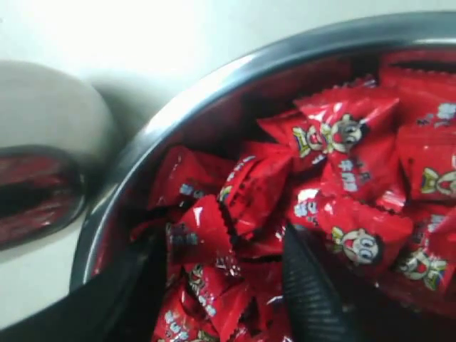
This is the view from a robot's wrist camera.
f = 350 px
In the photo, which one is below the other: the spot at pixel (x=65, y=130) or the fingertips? The fingertips
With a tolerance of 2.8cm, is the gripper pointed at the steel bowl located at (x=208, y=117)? No
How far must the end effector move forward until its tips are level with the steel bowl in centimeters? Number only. 1.1
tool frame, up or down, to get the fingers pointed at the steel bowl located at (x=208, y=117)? up
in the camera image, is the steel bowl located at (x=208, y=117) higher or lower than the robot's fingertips Higher
